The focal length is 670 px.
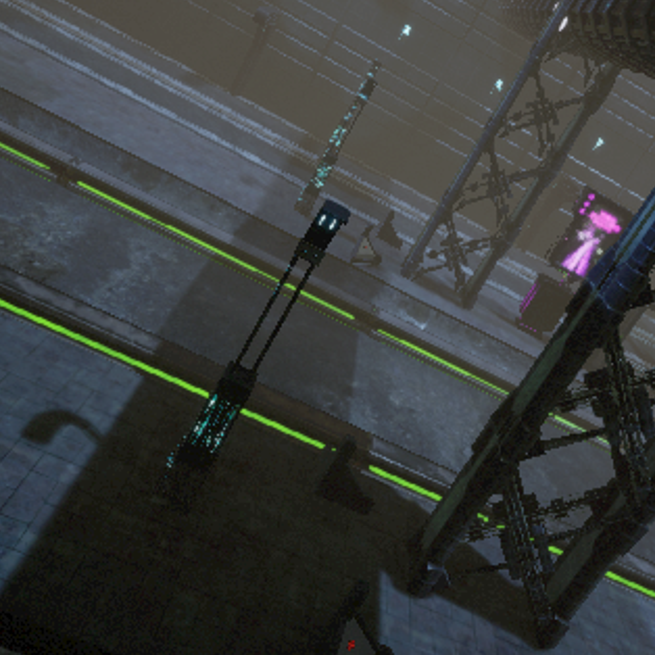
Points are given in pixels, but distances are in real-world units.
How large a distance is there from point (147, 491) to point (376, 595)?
4.04 metres

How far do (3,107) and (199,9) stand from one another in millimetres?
15211

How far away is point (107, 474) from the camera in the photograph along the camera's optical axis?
11440 mm

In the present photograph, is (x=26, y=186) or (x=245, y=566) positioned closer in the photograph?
(x=245, y=566)

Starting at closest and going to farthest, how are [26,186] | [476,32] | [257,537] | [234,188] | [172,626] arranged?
[172,626], [257,537], [26,186], [234,188], [476,32]

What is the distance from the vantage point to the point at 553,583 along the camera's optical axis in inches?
499

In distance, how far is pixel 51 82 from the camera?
23.6m

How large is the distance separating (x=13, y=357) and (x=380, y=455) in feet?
24.8

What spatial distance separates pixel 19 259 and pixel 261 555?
9527 millimetres

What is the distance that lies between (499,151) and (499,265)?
7312mm

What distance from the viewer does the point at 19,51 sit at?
80.8 ft

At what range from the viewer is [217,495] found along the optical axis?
1209 centimetres

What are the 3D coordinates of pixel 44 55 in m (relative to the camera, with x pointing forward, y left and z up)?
(25.52, 10.52, 10.39)

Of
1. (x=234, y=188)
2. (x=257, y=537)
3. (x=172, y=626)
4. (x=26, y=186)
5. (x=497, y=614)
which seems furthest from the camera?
(x=234, y=188)

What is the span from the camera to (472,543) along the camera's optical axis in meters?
14.0

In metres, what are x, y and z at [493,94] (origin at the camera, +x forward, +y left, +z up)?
(33.46, -8.89, 12.51)

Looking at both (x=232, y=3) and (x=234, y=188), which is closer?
(x=234, y=188)

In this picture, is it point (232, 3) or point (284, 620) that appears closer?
point (284, 620)

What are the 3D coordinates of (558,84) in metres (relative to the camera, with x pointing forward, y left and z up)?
(32.62, -12.27, 12.93)

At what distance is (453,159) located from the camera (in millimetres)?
35113

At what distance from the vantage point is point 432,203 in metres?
35.7

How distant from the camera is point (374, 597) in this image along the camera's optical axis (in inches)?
466

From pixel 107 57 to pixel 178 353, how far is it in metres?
19.5
